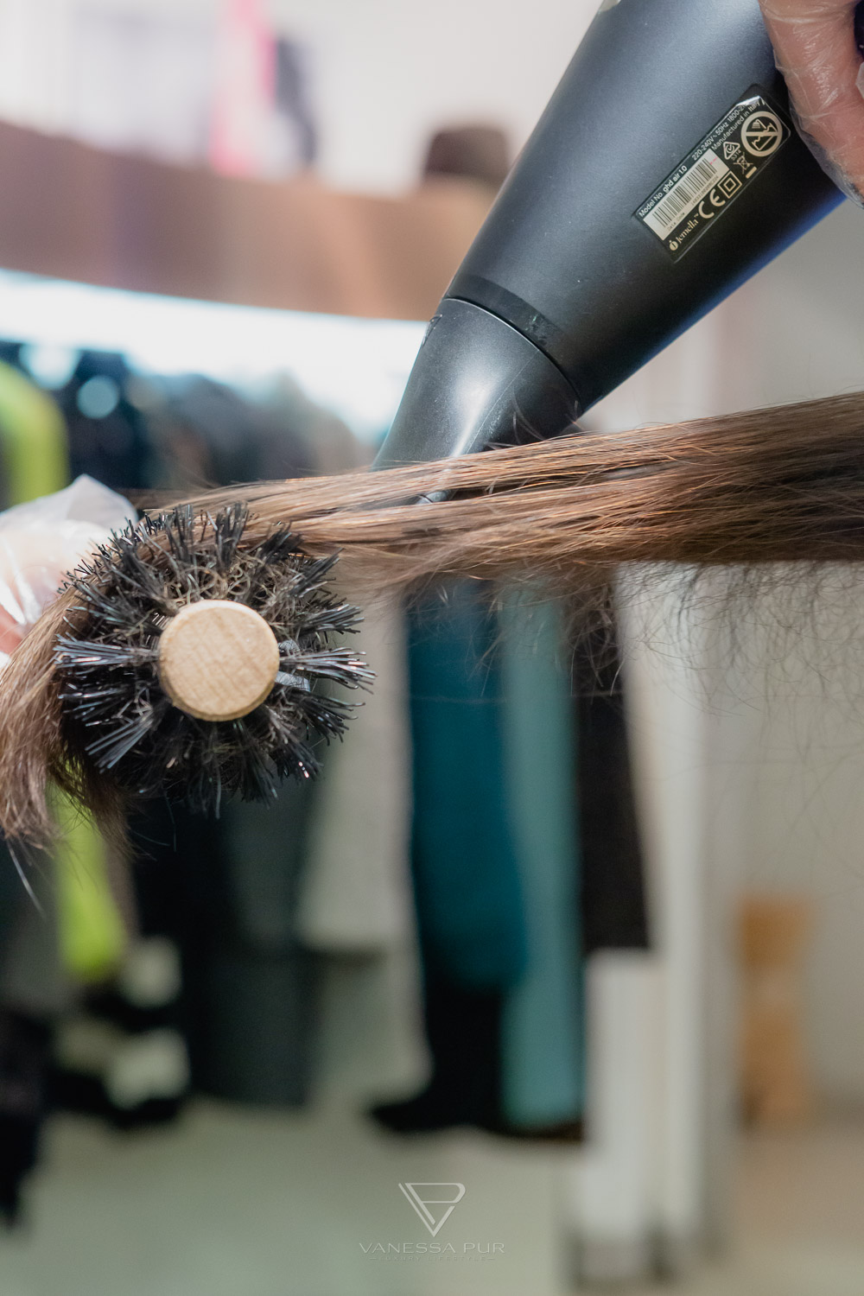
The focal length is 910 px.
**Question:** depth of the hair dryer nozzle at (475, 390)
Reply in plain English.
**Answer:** The camera is 0.228 m from the hair dryer nozzle at (475, 390).

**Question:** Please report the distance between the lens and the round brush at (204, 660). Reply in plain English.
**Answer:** The round brush at (204, 660) sits about 0.188 m away.

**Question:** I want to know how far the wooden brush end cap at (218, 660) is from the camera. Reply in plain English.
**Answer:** I'd estimate 0.188 m.

